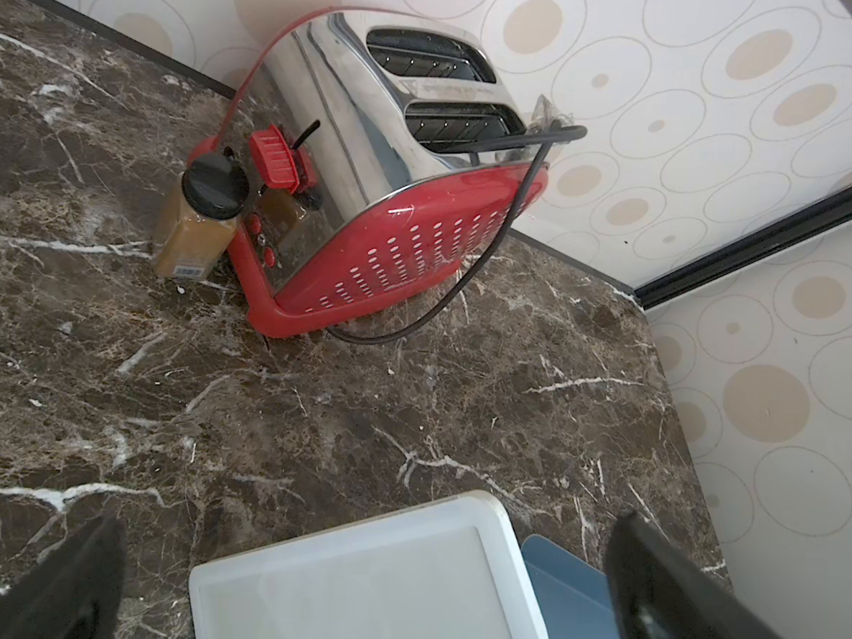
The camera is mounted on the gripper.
Laterally, the small bottle at [199, 218] lies away from the gripper tips by four inches left.
Projected onto the approach axis, the distance from the fingertips to the small bottle at [199, 218] comes to nine inches.
